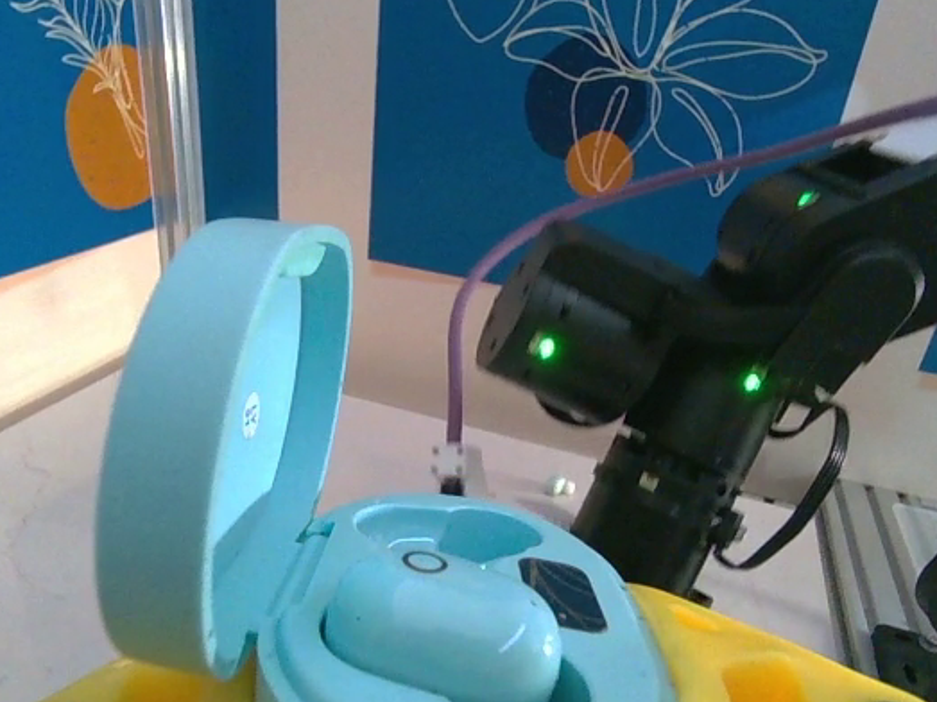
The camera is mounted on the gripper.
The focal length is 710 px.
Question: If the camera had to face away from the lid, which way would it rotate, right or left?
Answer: Right

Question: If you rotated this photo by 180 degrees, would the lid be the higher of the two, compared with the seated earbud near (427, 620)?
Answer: No

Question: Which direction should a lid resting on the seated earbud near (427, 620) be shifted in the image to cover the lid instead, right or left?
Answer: Left

